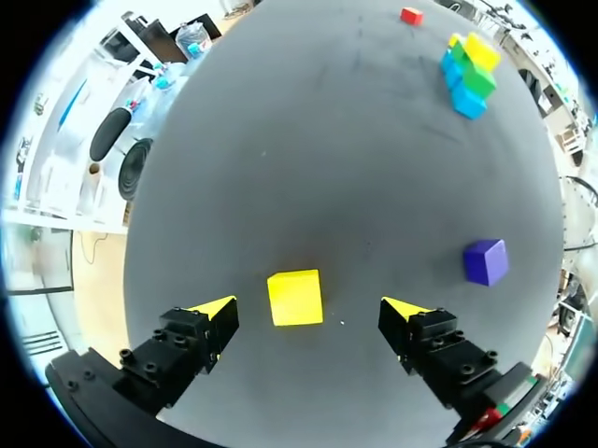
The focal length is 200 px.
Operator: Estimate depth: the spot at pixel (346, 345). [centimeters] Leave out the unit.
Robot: 13.2
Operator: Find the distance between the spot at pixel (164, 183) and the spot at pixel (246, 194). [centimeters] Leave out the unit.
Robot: 9.8
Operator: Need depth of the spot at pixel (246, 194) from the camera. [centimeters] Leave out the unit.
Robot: 14.9
